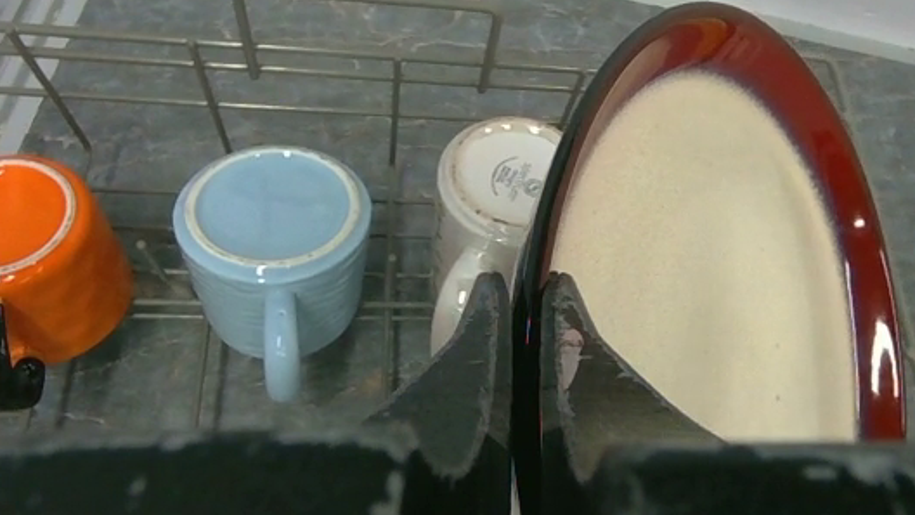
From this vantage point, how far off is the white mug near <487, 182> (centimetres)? 40.0 cm
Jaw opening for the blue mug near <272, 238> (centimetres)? 11.3 cm
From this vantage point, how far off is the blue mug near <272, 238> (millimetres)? 391 mm
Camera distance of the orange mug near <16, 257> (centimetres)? 35.8 cm
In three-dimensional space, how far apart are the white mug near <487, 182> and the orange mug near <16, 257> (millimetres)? 231 mm
